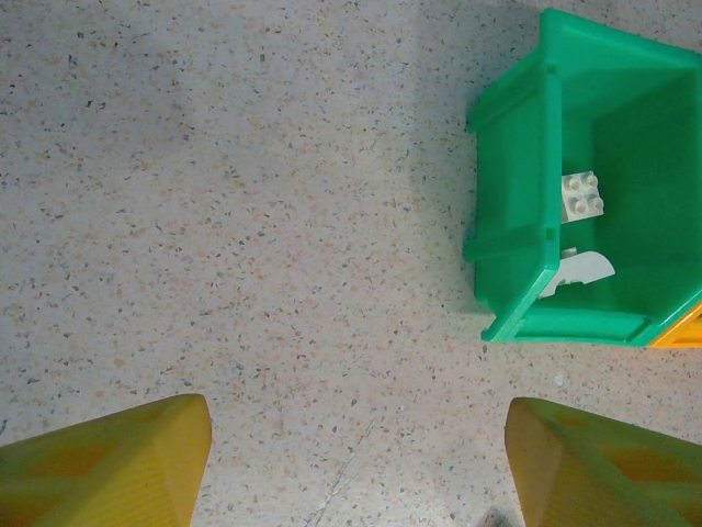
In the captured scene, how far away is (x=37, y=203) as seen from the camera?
0.718ft

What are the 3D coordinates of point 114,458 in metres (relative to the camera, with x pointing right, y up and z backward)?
(-0.036, -0.030, -0.064)

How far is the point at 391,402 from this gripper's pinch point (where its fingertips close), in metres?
0.18

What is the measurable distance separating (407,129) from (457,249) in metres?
0.09

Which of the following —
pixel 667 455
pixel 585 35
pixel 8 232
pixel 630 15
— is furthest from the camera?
pixel 630 15

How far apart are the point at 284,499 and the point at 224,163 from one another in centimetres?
19.4

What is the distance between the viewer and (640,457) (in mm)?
69

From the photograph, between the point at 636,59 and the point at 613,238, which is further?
the point at 613,238

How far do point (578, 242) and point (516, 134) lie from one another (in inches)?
4.35

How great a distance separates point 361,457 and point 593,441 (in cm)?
20.5

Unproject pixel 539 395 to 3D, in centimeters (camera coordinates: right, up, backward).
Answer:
(12.9, -9.1, -29.1)

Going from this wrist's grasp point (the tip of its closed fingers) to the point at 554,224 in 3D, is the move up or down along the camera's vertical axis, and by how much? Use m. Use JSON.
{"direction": "up", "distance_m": 0.053}

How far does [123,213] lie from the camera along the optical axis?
230mm

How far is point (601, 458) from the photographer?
0.07m

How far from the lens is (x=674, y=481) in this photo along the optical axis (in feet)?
0.20

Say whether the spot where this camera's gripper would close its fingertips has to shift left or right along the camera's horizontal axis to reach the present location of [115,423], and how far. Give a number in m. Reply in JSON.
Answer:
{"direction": "left", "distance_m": 0.043}

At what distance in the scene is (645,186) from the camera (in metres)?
0.28

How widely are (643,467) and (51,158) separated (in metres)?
0.27

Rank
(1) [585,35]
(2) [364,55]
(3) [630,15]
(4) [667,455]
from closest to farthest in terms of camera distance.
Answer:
(4) [667,455]
(1) [585,35]
(2) [364,55]
(3) [630,15]

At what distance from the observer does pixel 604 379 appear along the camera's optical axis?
30.8 cm

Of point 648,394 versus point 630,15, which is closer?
point 648,394

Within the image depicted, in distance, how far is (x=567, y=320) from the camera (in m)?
0.25

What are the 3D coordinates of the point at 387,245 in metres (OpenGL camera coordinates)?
(0.023, 0.011, -0.271)

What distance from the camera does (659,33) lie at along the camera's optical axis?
36.2 centimetres

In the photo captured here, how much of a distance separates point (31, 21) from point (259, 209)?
15.5cm

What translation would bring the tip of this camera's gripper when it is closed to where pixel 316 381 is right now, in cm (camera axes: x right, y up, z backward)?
(-2.1, -3.5, -15.6)
